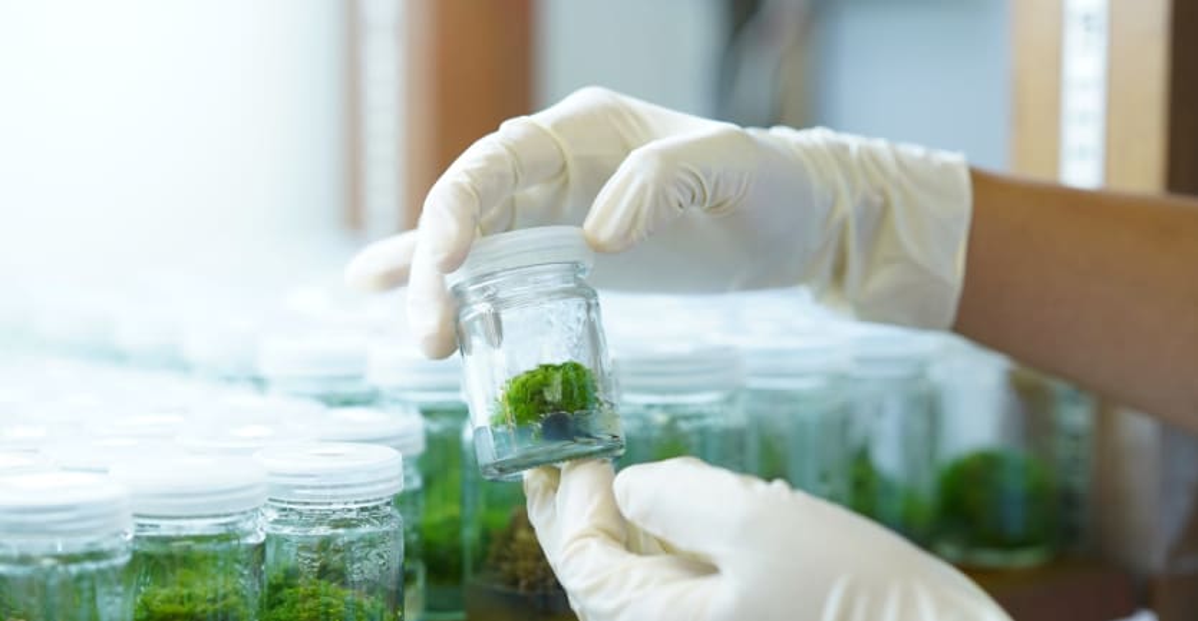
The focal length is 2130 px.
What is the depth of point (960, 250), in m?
0.916
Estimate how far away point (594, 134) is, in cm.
81.2
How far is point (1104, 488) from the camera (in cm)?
106.6
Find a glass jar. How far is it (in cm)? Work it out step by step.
Location: (534, 353)
Edges: (520, 233), (548, 462)
Size in the image = sqrt((548 - 520)^2 + (462 - 233)^2) = 231 px
Physical size: about 7.8 cm
Distance from the camera = focal length * physical size / size in the image = 2130 * 7.8 / 231 = 71.9 cm
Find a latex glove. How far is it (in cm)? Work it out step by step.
Location: (696, 212)
Edges: (369, 247), (967, 217)
Size in the image = sqrt((967 - 369)^2 + (247 - 217)^2) = 599 px
Physical size: about 23.4 cm
Distance from the camera = focal length * physical size / size in the image = 2130 * 23.4 / 599 = 83.2 cm
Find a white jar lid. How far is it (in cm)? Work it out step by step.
Location: (192, 485)
Edges: (112, 476), (266, 486)
Size in the image = sqrt((266 - 112)^2 + (486 - 476)^2) = 154 px
Physical size: about 4.8 cm
Distance from the camera = focal length * physical size / size in the image = 2130 * 4.8 / 154 = 66.4 cm
